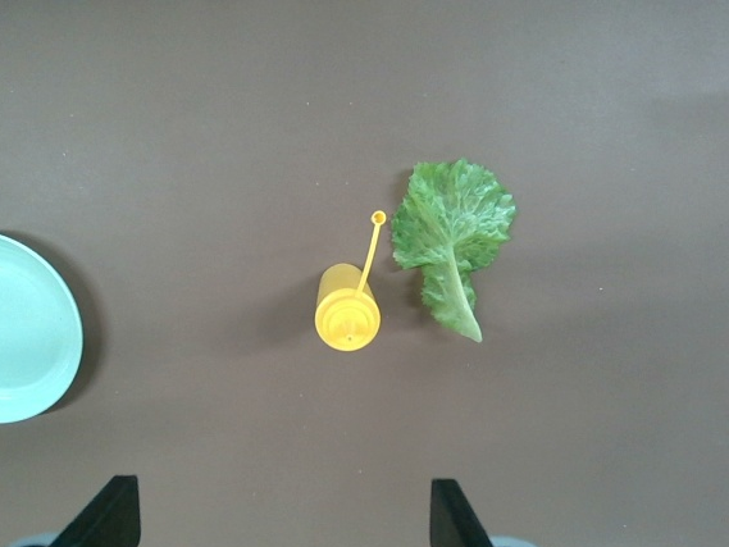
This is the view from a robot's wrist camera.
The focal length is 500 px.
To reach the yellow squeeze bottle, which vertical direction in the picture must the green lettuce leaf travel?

Down

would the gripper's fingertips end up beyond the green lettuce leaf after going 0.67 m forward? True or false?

True

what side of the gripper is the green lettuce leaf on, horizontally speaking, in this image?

Right

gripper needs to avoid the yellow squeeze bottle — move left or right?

Left

